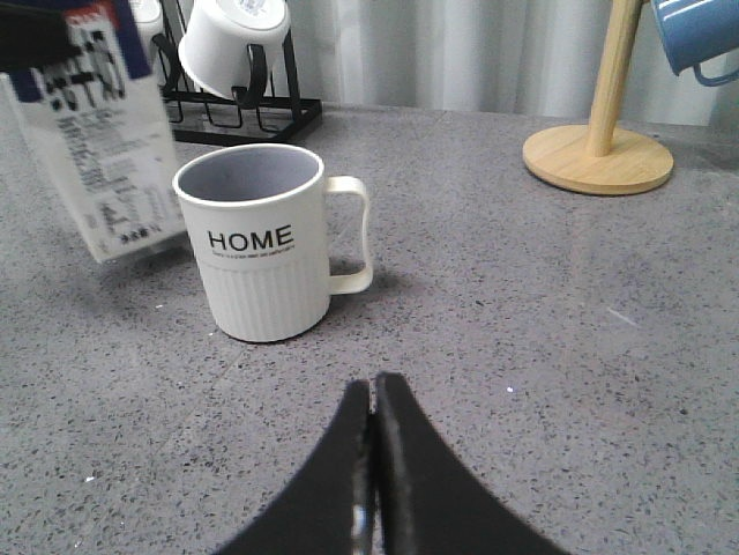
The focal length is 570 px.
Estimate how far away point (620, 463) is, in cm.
26.0
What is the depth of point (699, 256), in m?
0.394
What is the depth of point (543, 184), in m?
0.500
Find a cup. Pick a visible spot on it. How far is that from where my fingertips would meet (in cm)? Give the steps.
Where the fingertips would meet: at (380, 420), depth: about 11.7 cm
Cup: at (260, 248), depth: about 30.1 cm
Ahead = object depth - fingertip depth = 30.1 - 11.7 = 18.4 cm
Right of the fingertips: about -5.9 cm
Down from the fingertips: about -4.0 cm
Total distance = sqrt(ahead^2 + right^2 + down^2) = sqrt(18.4^2 + (-5.9)^2 + (-4.0)^2) = 19.7 cm
